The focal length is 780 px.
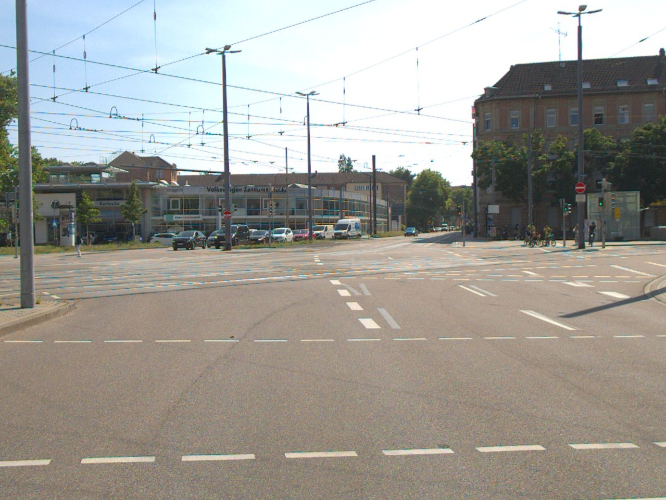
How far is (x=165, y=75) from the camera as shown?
67.5 ft

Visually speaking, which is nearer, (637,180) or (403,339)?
(403,339)

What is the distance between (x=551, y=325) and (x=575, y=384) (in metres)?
5.36

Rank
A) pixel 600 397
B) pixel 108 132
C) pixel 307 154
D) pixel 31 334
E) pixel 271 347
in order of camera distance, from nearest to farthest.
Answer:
pixel 600 397
pixel 271 347
pixel 31 334
pixel 108 132
pixel 307 154

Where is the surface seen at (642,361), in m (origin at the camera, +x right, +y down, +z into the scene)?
(3.77, 1.29, 9.74)

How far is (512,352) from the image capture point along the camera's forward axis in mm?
10308

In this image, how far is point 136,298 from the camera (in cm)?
1735

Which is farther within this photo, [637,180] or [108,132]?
[637,180]

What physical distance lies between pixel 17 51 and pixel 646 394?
11.7 meters

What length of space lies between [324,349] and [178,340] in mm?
2174

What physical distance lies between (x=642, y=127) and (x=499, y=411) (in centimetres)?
8055

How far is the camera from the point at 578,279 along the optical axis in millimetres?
23989

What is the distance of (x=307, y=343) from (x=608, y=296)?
33.9 feet

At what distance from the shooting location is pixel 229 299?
56.9 feet

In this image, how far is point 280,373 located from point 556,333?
5597mm

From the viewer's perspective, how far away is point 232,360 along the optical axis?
940cm

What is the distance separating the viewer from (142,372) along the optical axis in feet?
27.7

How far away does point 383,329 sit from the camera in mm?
12664

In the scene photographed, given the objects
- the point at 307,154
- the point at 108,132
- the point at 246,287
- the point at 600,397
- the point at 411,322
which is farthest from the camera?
the point at 307,154

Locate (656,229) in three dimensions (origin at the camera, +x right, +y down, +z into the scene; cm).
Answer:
(2923, -180, 7211)

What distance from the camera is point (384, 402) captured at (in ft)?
23.1

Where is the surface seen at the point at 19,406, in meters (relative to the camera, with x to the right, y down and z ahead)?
(-2.79, 1.33, 6.79)

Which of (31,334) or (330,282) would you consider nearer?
(31,334)
